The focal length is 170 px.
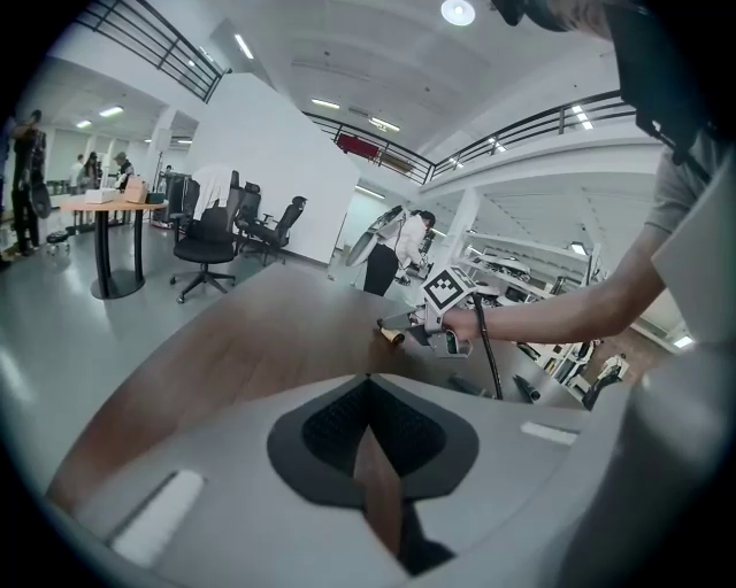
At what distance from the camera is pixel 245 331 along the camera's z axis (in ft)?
0.757

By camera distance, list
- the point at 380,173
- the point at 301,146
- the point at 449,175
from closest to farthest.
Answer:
the point at 301,146, the point at 449,175, the point at 380,173

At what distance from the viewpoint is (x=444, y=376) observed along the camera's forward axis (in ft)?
1.030

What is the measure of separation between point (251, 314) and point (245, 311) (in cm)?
1.2

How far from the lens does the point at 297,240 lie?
3.194 metres

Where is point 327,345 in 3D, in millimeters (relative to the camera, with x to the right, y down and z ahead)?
(-67, 95, 283)

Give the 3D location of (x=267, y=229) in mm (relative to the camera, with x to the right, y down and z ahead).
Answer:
(-1514, -918, 2368)

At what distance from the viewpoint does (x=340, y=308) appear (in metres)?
0.431

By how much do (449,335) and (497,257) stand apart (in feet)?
6.986

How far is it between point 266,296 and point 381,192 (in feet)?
18.447

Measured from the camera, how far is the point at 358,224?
5.321 metres

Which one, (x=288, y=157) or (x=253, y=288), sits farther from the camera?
(x=288, y=157)

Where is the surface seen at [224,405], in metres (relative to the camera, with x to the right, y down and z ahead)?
(-0.142, 0.117, 0.125)

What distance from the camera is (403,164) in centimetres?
443.7

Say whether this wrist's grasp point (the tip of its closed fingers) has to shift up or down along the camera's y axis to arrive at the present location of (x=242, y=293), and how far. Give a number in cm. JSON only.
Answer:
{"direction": "up", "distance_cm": 4.4}

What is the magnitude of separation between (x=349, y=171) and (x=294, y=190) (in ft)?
3.487

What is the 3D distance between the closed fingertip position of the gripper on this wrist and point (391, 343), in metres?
0.267

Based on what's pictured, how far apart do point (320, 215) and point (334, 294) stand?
306.9cm

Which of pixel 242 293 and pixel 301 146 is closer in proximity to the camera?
pixel 242 293

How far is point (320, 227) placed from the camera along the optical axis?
125.45 inches

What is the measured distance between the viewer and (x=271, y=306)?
0.321m

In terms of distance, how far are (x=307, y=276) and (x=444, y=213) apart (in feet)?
17.651

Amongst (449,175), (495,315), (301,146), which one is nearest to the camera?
(495,315)

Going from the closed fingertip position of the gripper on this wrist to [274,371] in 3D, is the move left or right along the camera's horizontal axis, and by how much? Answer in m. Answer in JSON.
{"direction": "left", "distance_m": 0.125}

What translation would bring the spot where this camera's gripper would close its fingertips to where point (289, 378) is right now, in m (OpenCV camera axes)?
(-0.105, 0.059, 0.084)

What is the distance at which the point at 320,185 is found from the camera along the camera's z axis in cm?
288.9

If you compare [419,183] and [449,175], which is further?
[419,183]
